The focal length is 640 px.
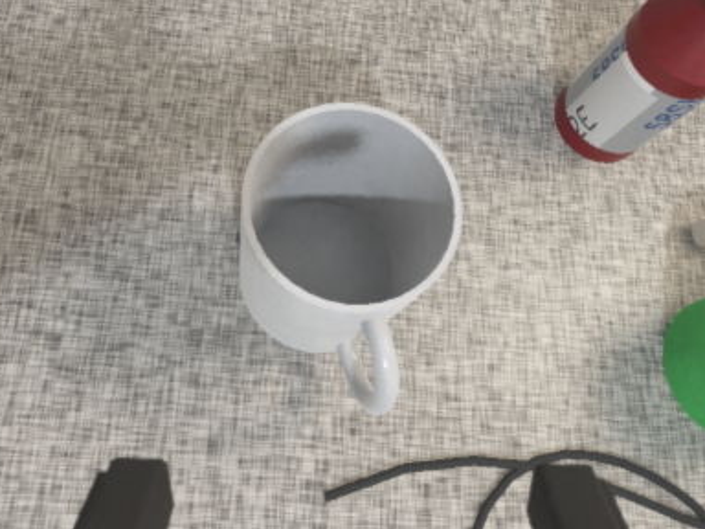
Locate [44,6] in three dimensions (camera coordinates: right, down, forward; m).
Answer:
(-0.185, -0.155, 0.371)

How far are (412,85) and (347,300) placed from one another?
146 mm

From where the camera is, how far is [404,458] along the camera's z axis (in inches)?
13.36

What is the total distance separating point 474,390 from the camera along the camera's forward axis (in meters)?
0.356

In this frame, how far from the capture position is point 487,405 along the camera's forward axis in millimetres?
355

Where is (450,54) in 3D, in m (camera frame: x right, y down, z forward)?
(0.063, -0.136, 0.411)

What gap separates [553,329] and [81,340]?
258 mm

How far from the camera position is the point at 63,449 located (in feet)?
1.022

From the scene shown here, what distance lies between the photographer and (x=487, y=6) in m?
0.427

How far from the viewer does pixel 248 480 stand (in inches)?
12.72

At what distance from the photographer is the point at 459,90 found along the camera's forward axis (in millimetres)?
405

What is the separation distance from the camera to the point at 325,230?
1.183ft

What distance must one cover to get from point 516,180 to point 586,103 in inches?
2.32

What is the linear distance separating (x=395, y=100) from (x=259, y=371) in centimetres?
18.5

